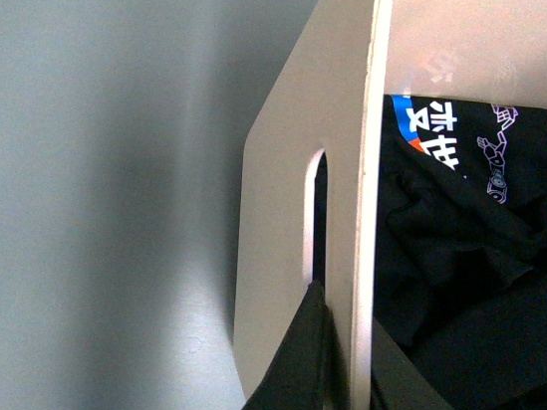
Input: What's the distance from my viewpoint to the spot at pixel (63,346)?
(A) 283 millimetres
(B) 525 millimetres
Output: (A)
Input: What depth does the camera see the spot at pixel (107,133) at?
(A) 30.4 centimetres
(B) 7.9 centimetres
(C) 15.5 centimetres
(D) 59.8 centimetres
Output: (A)
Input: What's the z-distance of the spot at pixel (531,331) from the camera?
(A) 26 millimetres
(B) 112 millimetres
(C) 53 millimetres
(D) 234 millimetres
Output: (D)
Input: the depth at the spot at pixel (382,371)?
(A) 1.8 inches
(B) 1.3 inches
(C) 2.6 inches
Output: (C)
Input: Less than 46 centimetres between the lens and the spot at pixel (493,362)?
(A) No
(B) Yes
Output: (B)
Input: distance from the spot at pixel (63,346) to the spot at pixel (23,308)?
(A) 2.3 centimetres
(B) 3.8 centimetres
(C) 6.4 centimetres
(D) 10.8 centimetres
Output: (B)
